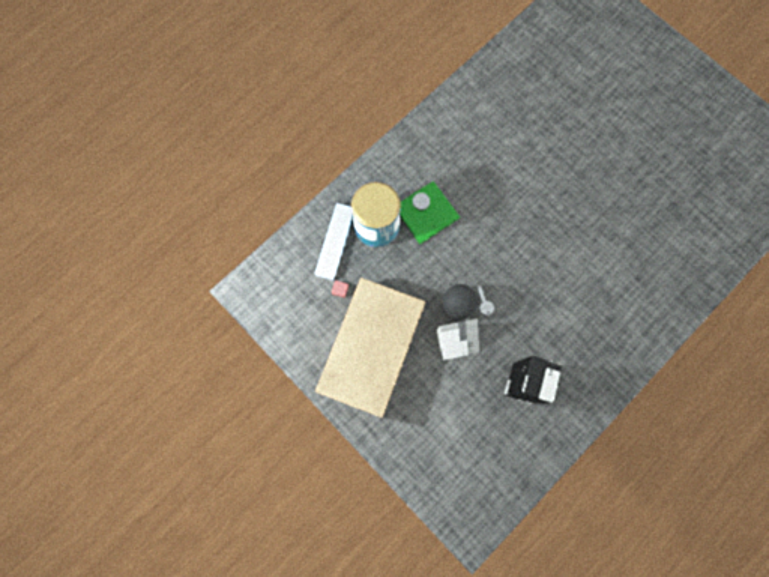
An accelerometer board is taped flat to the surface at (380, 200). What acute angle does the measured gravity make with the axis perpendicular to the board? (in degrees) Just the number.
0

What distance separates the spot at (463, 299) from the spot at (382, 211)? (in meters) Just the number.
0.185

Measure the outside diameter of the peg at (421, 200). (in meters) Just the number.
0.028

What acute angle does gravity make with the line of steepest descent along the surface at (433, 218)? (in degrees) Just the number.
89

